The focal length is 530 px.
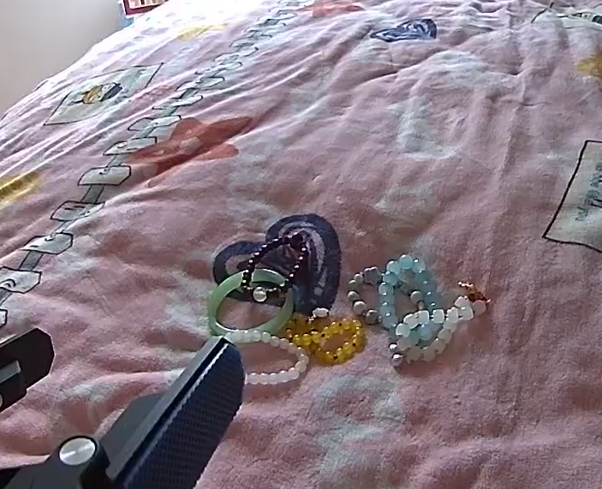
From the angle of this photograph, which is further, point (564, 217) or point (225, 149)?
point (225, 149)

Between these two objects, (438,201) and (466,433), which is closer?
(466,433)

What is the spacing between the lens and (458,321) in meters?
0.37

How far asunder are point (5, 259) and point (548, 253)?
1.914ft

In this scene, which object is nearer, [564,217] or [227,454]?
[227,454]

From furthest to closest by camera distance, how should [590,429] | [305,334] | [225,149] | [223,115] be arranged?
1. [223,115]
2. [225,149]
3. [305,334]
4. [590,429]

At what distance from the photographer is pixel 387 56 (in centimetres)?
77.3

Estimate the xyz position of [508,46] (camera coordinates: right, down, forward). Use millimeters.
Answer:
(302, -298, 706)

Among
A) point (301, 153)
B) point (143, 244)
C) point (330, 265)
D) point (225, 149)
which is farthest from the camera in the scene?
point (225, 149)

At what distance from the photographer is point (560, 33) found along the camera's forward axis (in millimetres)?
721

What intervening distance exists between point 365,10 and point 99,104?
0.56 metres

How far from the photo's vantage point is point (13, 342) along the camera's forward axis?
0.16 m

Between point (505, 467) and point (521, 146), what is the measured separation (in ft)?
1.13

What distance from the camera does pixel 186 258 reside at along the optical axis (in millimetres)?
496

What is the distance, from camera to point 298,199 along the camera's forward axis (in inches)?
20.51

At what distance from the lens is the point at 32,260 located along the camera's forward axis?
54.6cm

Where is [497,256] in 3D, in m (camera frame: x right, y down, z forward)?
(0.154, 0.011, 0.396)

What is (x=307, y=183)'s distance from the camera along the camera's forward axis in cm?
53.2

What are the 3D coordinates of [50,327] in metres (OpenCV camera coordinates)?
(-0.243, 0.081, 0.457)

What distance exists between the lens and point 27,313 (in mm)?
475

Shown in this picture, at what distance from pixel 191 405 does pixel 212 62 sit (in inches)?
34.20

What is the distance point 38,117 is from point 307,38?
0.52 metres

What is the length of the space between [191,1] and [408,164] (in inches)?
40.80
